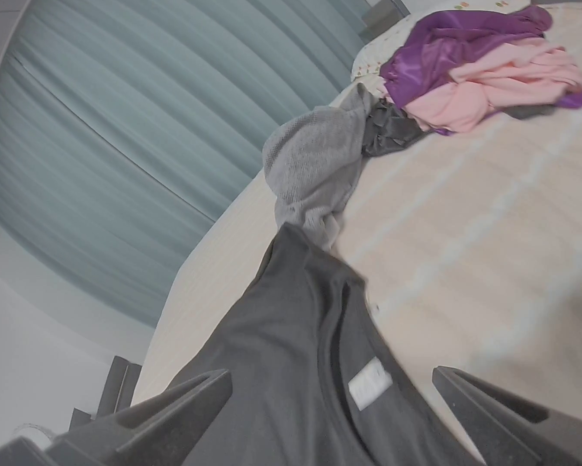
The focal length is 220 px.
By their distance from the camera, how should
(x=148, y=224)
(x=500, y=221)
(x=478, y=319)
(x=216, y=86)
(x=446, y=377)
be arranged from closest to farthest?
(x=446, y=377), (x=478, y=319), (x=500, y=221), (x=216, y=86), (x=148, y=224)

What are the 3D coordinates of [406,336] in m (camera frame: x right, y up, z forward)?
(0.080, -0.072, 0.134)

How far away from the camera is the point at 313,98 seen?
4.227ft

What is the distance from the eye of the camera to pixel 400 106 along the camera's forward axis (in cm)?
27.1

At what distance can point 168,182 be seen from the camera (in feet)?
4.871

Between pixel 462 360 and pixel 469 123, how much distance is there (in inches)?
10.16

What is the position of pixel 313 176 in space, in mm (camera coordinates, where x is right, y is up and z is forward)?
(29, 75, 296)

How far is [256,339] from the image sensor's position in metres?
0.251

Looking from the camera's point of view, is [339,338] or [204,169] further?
[204,169]

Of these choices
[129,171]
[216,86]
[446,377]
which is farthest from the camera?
[129,171]

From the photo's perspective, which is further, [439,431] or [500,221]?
[500,221]

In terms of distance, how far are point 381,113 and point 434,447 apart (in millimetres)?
396

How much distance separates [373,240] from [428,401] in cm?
15.7

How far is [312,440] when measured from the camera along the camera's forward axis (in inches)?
4.93

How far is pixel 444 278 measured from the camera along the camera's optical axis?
13.8 centimetres

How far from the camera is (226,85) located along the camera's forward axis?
1.212 meters

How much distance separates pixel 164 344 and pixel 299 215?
2.463 feet

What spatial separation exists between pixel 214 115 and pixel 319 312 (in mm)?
1442

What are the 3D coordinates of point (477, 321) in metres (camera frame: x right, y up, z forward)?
(0.114, -0.052, 0.102)

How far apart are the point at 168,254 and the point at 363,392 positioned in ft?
6.542

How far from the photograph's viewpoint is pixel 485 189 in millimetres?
149

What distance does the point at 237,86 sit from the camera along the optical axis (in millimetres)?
1220
